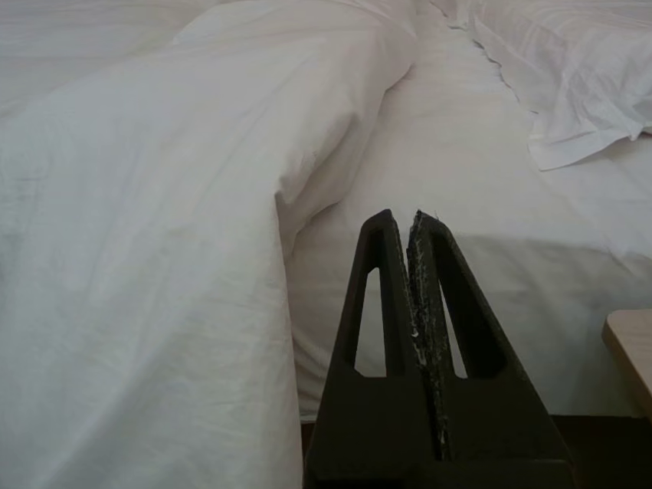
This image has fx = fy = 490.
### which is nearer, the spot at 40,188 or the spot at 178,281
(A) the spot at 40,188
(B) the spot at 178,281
(B)

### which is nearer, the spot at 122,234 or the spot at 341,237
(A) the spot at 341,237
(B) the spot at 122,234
(B)

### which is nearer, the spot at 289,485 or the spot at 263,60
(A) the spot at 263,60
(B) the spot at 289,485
(B)

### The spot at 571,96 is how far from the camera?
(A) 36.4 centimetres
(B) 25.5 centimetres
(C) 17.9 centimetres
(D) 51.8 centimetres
(D)

